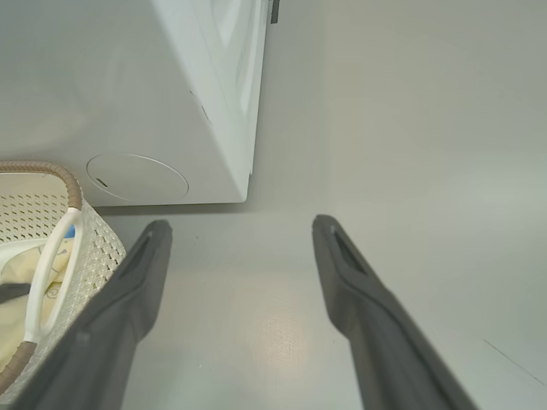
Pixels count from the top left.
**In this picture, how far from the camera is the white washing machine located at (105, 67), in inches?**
8.9

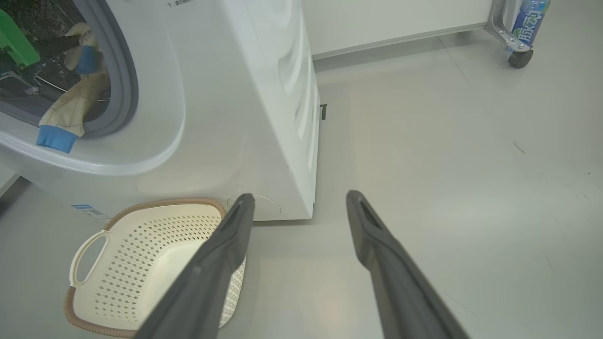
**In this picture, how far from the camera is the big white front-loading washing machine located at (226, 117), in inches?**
11.2

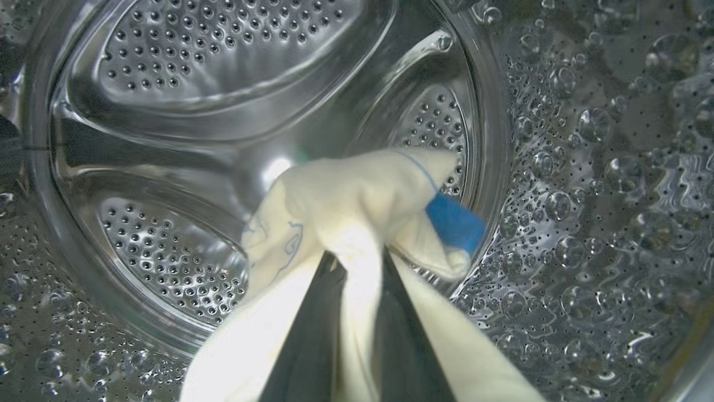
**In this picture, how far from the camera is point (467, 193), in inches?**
12.7

